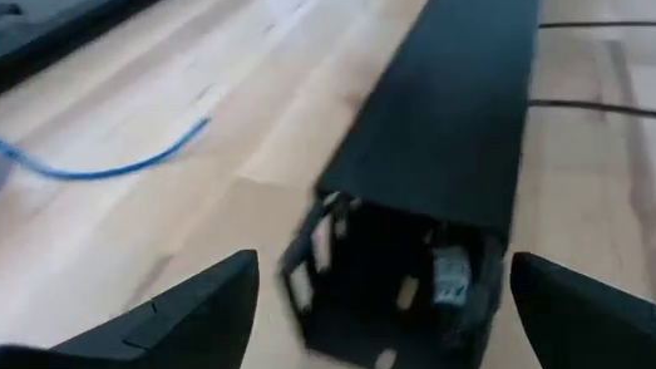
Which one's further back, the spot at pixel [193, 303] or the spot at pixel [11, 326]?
The spot at pixel [11, 326]
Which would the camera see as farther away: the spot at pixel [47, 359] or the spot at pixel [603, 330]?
The spot at pixel [603, 330]
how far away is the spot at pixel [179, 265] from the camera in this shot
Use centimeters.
16.6cm
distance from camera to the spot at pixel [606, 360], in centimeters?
6.9cm
